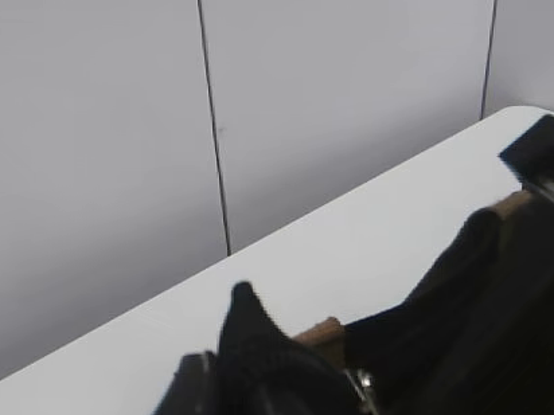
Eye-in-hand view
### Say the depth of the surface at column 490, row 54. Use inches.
36.0 in

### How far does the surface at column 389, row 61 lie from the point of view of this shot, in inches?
31.1 in

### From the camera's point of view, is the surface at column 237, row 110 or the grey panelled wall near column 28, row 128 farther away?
The surface at column 237, row 110

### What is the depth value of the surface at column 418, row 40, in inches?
31.9 in

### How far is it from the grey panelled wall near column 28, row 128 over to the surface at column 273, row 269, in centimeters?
24.8 cm

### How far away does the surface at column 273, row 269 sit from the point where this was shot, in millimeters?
610 mm

